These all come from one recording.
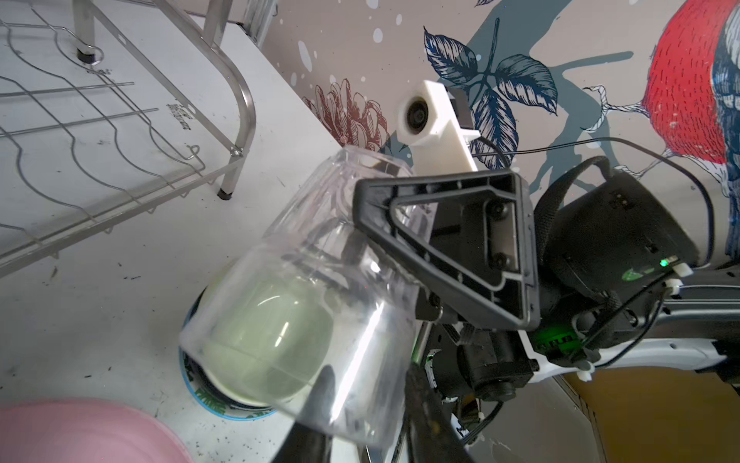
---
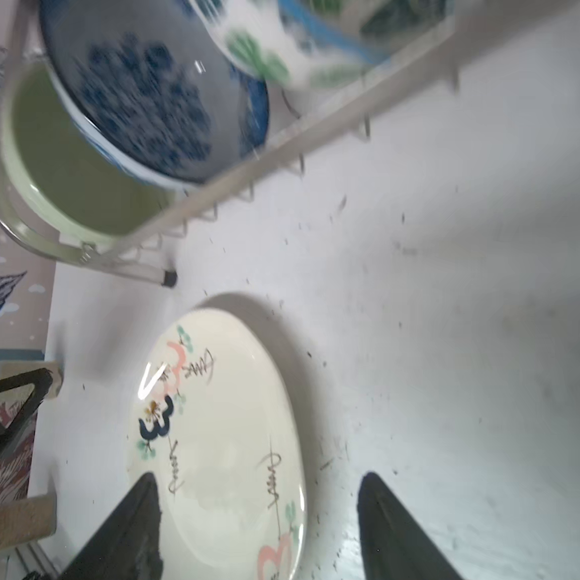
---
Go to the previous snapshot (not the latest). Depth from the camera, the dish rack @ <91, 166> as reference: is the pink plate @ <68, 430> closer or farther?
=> closer
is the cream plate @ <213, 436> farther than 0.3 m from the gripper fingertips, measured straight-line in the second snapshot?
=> no
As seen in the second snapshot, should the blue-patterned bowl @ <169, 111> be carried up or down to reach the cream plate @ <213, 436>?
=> down
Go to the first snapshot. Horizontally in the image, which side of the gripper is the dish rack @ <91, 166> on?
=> left
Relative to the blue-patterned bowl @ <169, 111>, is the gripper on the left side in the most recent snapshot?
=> no
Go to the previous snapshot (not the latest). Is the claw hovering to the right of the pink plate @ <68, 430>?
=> yes
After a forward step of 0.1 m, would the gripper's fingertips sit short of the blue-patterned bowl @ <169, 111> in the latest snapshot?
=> yes
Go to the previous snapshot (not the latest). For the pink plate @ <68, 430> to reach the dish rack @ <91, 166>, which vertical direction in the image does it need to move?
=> up
